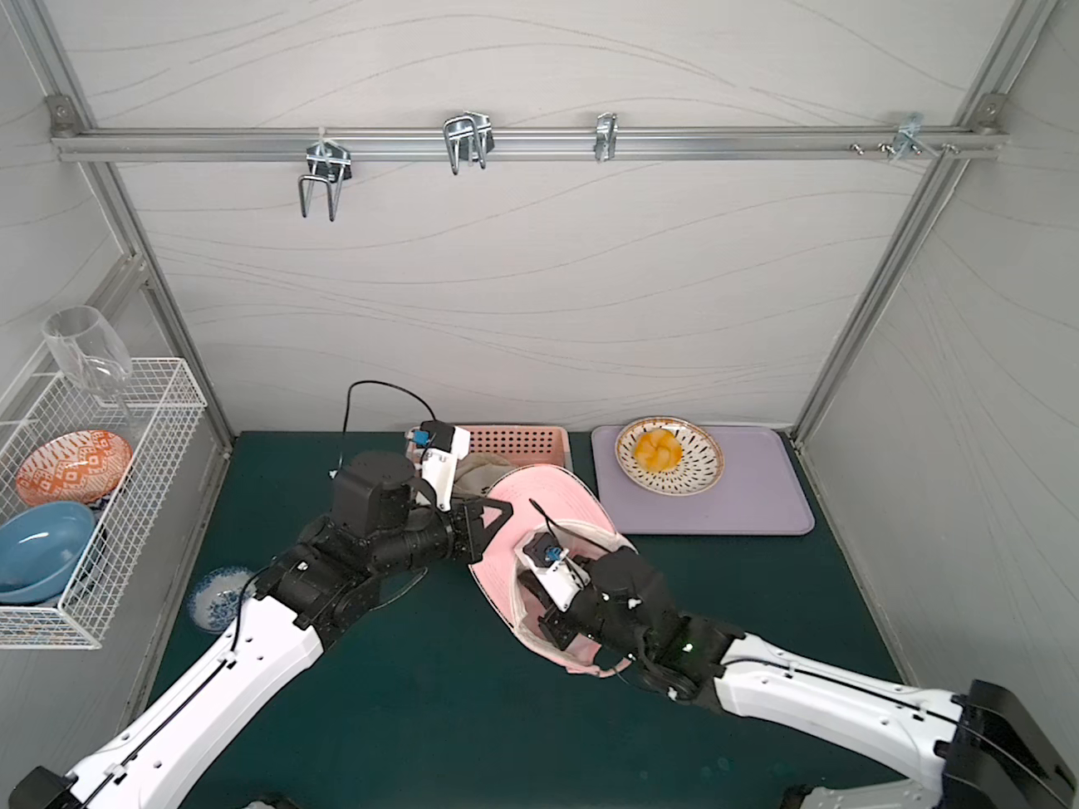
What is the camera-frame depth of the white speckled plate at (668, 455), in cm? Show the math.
Opposite edges: (615, 455), (722, 455)
True size ~ 20.1 cm
Apparent size = 722 - 615 = 107 px
Focal length ~ 610 px
Distance = focal length * true size / apparent size = 610 * 20.1 / 107 = 114.6 cm
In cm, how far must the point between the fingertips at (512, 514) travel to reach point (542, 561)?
7.1
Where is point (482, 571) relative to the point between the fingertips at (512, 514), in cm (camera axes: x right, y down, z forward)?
-3.5, 6.2, -2.6
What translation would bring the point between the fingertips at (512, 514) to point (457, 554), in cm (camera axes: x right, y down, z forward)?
-6.0, 3.8, -7.2
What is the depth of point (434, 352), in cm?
112.1
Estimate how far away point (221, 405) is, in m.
1.197
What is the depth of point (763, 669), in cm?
54.6
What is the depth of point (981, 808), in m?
0.411
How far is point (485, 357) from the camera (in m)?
1.150
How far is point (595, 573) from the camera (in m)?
0.616
